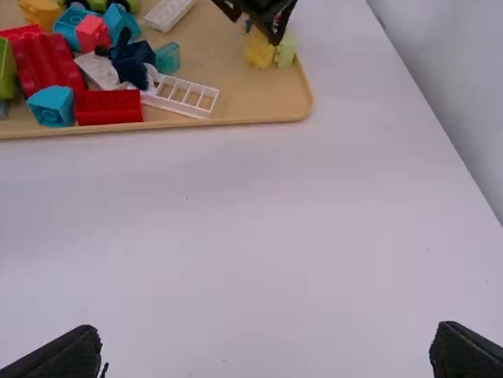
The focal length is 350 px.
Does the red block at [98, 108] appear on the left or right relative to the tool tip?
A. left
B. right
A
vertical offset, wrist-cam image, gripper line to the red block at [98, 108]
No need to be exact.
17 mm up.
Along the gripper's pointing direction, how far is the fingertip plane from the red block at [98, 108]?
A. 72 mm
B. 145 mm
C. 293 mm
C
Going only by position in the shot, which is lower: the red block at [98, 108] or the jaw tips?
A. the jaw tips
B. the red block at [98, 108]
A
